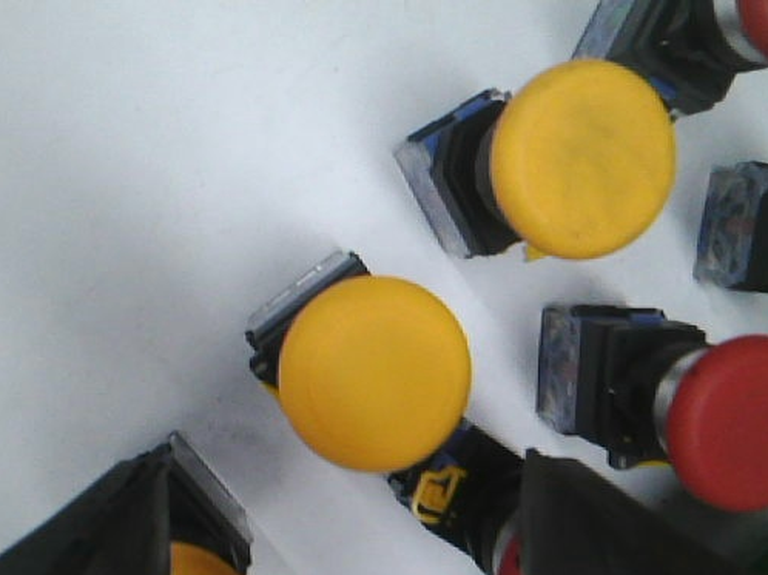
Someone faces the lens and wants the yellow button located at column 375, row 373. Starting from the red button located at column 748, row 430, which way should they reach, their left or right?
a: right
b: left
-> a
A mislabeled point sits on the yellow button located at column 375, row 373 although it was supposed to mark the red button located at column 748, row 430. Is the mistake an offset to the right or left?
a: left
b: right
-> a
